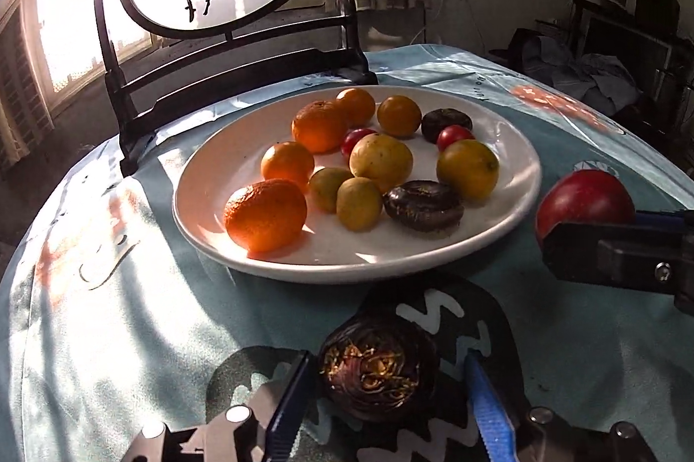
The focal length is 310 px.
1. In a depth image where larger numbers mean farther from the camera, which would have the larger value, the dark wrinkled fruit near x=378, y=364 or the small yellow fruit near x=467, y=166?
the small yellow fruit
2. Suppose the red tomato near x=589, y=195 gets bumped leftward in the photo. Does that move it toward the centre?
yes
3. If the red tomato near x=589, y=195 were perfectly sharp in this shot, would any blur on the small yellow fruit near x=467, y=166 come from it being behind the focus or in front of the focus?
behind the focus
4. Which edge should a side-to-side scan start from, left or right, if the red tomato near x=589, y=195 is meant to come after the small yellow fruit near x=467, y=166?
left
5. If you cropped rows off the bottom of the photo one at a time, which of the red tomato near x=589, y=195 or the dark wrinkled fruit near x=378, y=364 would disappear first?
the dark wrinkled fruit
